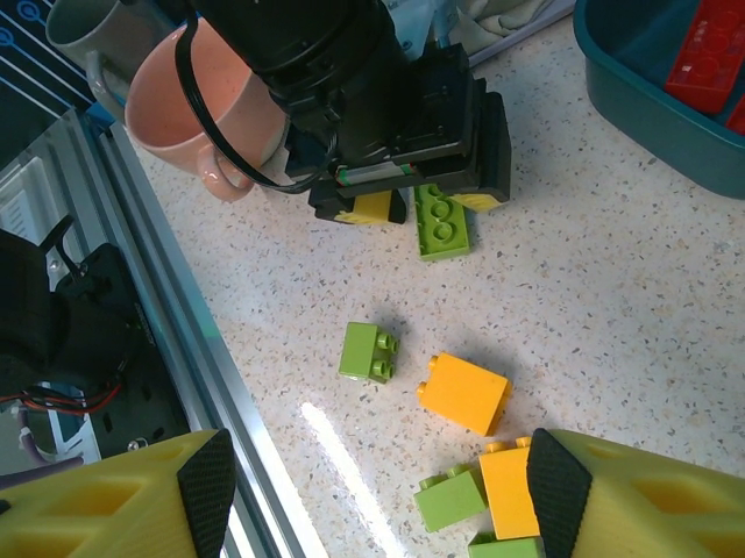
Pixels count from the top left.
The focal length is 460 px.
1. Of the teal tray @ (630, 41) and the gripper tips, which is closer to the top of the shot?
the teal tray @ (630, 41)
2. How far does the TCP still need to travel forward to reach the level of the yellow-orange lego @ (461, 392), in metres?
approx. 0.120 m
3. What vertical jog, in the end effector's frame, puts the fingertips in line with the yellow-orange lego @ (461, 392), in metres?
down 0.084 m
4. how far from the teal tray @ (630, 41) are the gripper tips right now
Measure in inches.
approx. 12.7 in
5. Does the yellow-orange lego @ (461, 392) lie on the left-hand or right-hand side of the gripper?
right
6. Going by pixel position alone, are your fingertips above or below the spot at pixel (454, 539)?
above
